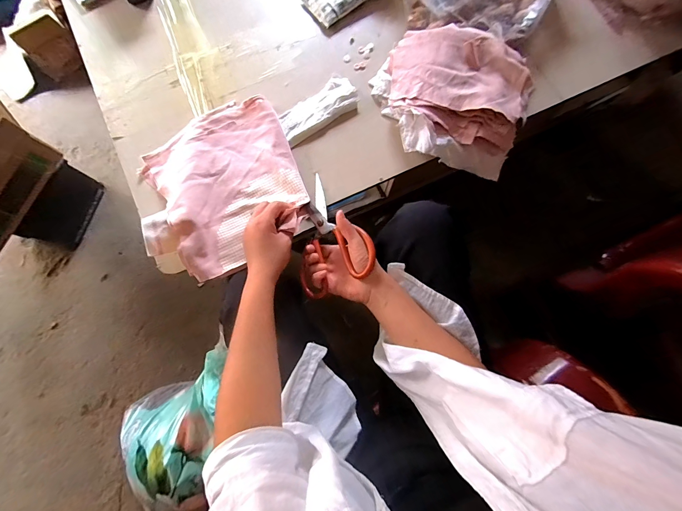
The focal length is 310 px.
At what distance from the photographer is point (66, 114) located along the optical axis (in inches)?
41.60

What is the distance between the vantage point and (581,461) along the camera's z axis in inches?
9.51

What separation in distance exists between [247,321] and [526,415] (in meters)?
0.317

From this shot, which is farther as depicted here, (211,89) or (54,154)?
(54,154)

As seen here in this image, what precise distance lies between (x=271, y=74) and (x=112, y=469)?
109.3 centimetres

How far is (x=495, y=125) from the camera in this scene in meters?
0.534

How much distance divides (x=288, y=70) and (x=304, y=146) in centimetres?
16.5

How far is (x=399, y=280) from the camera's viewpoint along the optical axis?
47.4 cm

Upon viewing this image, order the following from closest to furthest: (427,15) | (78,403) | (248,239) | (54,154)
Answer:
(248,239) → (427,15) → (54,154) → (78,403)

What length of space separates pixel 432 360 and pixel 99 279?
1.004 metres

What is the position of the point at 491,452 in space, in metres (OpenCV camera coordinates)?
(0.142, 0.187, 0.292)

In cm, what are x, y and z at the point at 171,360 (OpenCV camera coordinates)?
(-49.4, 30.5, 90.1)

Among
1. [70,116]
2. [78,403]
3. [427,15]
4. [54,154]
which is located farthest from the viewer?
[70,116]

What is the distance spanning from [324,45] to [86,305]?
0.978 metres

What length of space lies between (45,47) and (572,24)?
1.468 meters

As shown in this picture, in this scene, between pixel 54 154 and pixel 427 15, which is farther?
pixel 54 154

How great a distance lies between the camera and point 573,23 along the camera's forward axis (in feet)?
2.135

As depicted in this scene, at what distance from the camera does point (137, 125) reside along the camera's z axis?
1.835 feet

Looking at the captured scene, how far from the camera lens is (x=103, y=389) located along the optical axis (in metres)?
0.890

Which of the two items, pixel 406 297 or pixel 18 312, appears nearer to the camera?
pixel 406 297

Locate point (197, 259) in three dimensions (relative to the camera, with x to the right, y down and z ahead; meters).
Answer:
(-0.226, 0.006, 0.486)

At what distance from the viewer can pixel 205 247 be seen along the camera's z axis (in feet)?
1.626

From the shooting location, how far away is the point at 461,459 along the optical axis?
31.8cm
